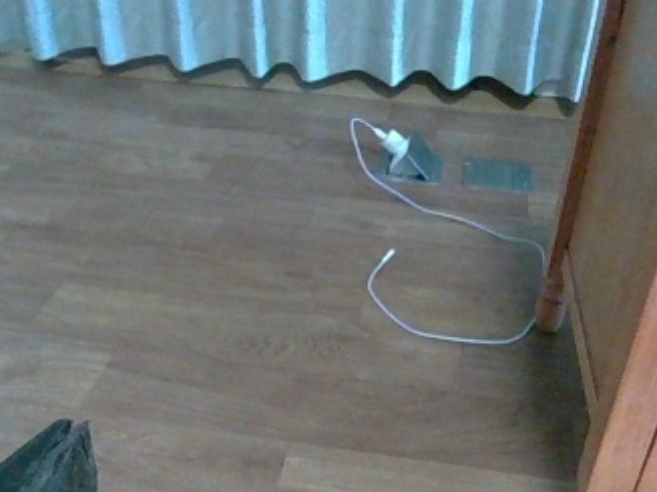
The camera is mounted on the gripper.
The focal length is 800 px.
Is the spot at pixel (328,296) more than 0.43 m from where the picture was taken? yep
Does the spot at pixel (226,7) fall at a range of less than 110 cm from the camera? nope
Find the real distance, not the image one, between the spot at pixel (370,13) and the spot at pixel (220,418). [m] 1.058
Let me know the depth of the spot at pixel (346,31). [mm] 1699
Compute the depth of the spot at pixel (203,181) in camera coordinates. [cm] 135.4
